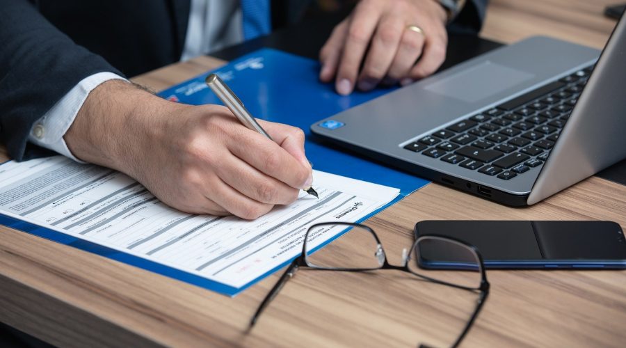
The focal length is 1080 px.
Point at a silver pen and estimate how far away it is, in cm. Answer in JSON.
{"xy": [239, 110], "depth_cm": 98.5}
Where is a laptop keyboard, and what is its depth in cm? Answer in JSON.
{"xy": [508, 131], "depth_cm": 111.3}
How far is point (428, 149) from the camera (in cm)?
109.0
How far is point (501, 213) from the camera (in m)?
1.004
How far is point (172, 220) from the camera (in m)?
1.004
